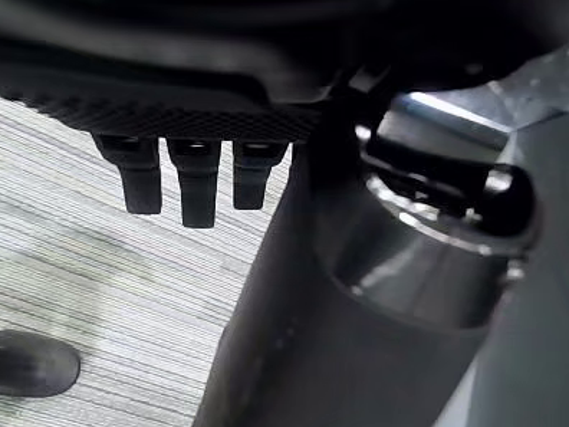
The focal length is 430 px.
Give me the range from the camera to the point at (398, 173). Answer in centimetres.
~7.5 centimetres
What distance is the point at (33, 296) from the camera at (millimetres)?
~523 millimetres
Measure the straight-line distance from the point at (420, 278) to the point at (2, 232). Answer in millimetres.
~583 millimetres
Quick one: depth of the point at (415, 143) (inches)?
~2.9 inches
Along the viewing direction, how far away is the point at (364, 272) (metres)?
~0.069 metres
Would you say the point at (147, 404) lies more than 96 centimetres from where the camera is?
nope
